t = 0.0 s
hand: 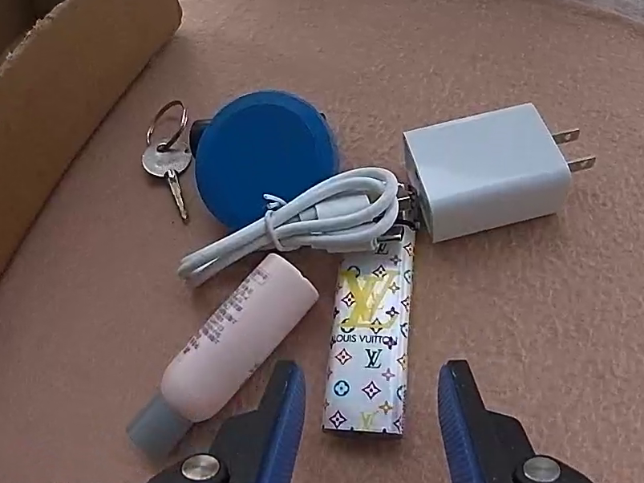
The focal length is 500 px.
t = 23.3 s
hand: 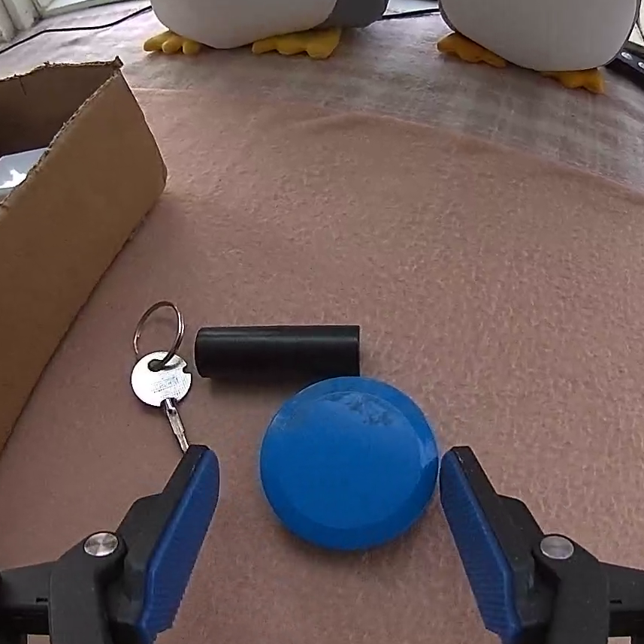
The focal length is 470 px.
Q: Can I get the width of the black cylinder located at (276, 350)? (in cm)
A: around 1.9 centimetres
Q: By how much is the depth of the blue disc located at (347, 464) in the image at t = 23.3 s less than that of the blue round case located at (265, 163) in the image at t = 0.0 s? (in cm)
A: 4.0 centimetres
